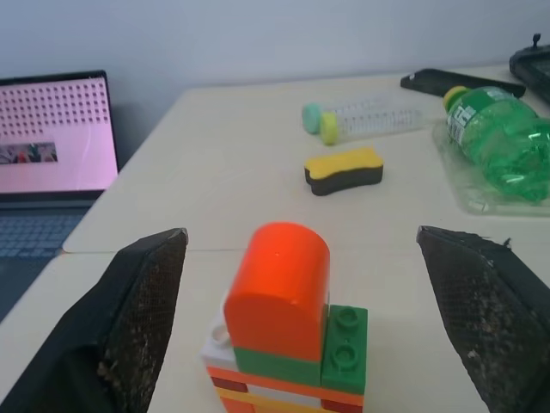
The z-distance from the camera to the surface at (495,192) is 29.5 centimetres.
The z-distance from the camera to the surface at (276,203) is 33.0 centimetres.
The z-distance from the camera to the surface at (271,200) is 33.5 centimetres.
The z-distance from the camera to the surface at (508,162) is 26.4 centimetres.
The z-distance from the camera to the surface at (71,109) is 65.5 centimetres.
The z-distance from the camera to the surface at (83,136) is 66.8 centimetres.
